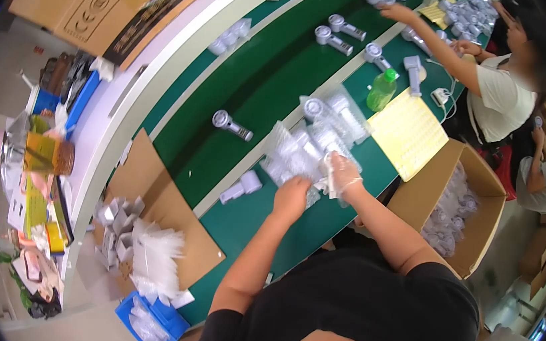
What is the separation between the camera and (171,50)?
0.23 m

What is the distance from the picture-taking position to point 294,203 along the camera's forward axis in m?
0.34

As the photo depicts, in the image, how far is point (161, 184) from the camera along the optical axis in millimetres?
779

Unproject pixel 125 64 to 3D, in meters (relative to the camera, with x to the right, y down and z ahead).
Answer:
(-0.231, -0.167, 0.230)

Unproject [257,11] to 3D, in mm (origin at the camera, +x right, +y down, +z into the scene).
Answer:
(-65, -692, 700)

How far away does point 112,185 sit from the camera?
2.796 ft

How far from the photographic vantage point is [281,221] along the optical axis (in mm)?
358

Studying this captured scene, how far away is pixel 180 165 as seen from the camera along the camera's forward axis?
0.76 m

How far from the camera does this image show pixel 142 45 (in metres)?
0.22

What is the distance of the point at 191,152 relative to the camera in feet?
2.47

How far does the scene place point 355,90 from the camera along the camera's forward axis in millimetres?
644

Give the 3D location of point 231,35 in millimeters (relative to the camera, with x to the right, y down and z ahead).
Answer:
(-172, -564, 715)

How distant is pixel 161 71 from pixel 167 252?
64.2 cm
